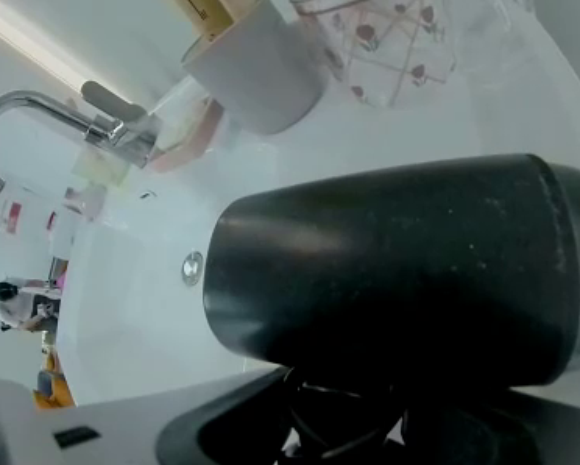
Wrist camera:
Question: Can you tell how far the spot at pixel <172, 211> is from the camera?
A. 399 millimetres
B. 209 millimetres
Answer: A.

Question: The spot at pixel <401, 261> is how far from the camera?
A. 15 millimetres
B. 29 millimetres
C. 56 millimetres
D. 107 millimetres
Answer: C.

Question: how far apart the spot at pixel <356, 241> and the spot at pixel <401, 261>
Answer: 14 millimetres

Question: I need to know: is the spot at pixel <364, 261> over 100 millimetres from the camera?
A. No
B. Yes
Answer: A.

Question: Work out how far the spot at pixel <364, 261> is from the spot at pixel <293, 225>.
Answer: 25 millimetres

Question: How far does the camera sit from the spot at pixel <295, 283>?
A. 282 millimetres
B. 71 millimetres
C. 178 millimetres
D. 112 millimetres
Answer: B.

